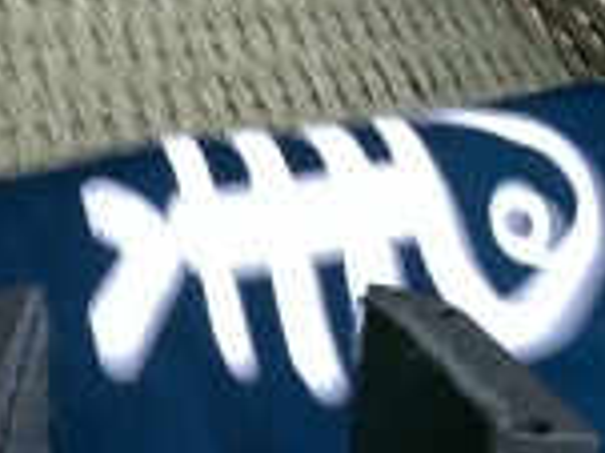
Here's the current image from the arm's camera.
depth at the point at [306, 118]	29.8 cm
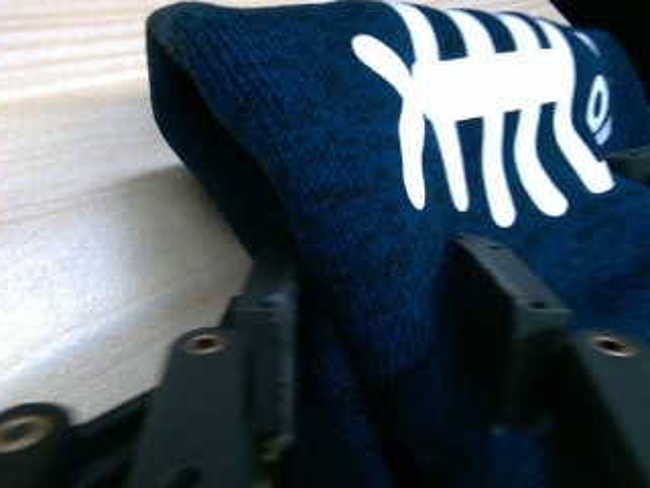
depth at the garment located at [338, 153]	7.5 cm
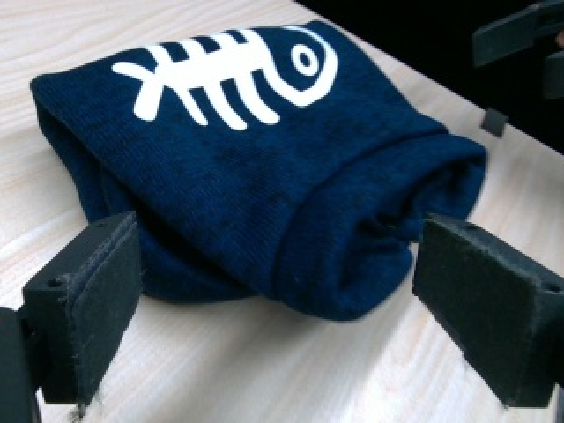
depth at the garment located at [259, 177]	15.6 cm
